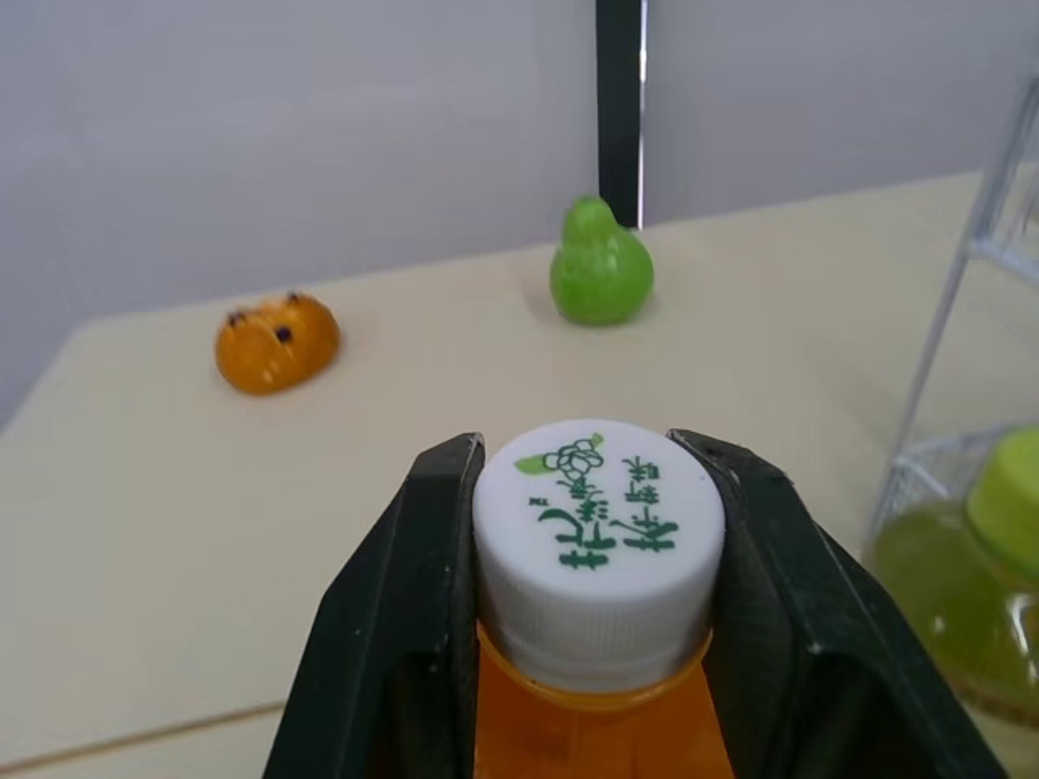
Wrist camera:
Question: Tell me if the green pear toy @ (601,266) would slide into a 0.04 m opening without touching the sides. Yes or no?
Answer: No.

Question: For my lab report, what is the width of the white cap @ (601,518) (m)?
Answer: Approximately 0.027 m.

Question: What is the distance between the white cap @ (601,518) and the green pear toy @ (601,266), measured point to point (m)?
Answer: Approximately 0.375 m.

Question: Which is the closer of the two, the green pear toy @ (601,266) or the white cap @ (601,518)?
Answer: The white cap.

